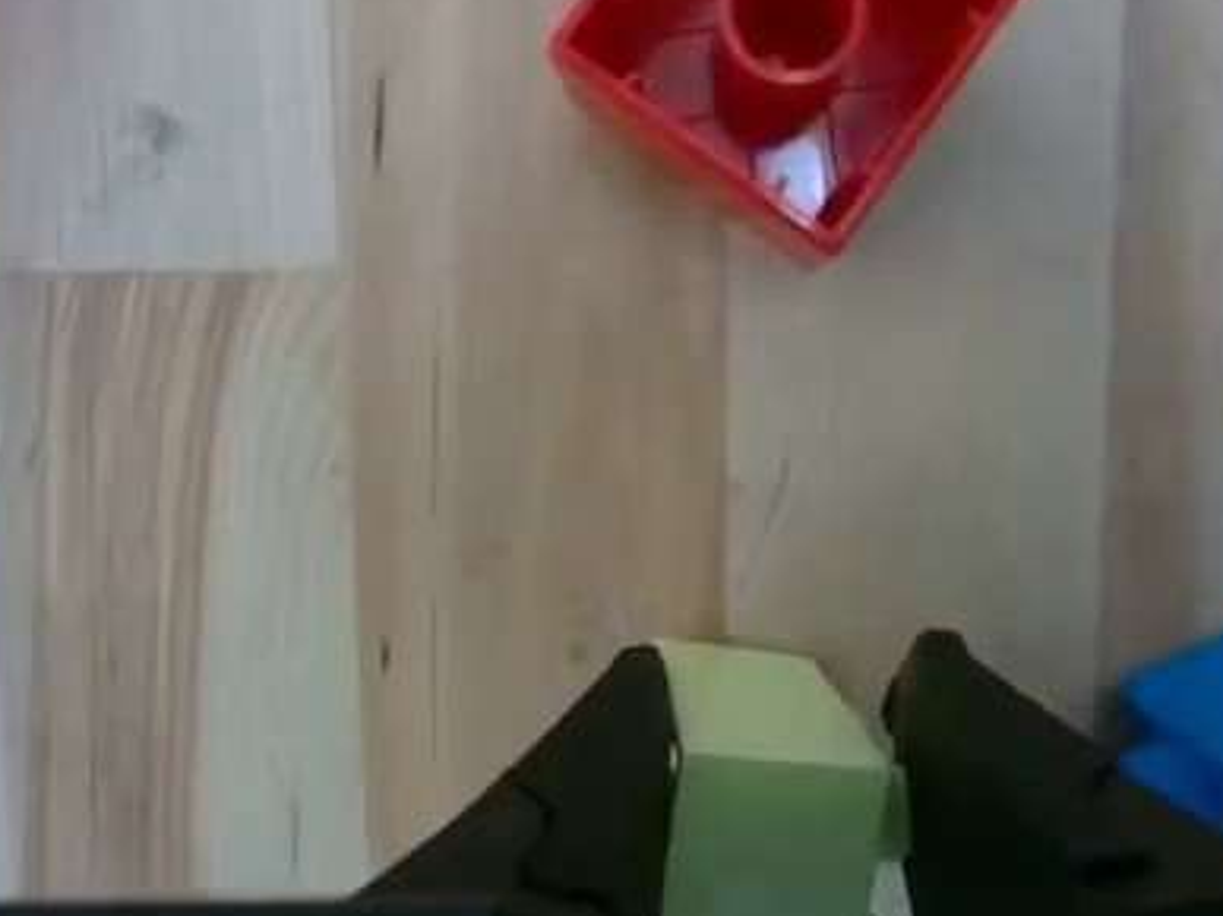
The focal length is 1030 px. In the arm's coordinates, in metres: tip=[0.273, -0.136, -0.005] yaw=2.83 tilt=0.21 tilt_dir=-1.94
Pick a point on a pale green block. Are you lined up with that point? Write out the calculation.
Pale green block: pixel (766, 829)
Going straight down, the gripper lands at: (767, 683)
Gap right in the picture ≈ -0.002 m
Gap up in the picture ≈ -0.006 m
Picture right, in the arm's axes = (cos(yaw), sin(yaw)) = (cos(2.83), sin(2.83)) = (-0.952, 0.307)
Picture up, in the arm's axes = (-sin(yaw), cos(yaw)) = (-0.307, -0.952)
Move = gap right · picture right + gap up · picture up = -0.002 · (-0.952, 0.307) + (-0.006) · (-0.307, -0.952) = (0.004, 0.005) m
New position = tip + move = (0.273, -0.136) + (0.004, 0.005) = (0.277, -0.131) m
Distance to move = √(0.004² + 0.005²) = 0.006 m
Lined up (within 0.02 m)? 0.006 < 0.02, so yes
